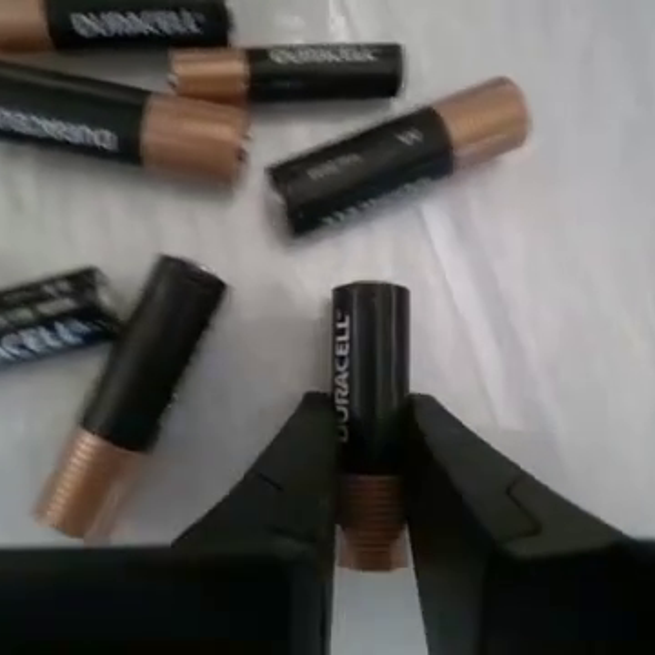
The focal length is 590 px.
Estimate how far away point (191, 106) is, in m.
0.10
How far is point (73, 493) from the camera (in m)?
0.09
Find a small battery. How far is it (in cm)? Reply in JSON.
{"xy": [395, 157], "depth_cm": 9.8}
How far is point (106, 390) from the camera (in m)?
0.09
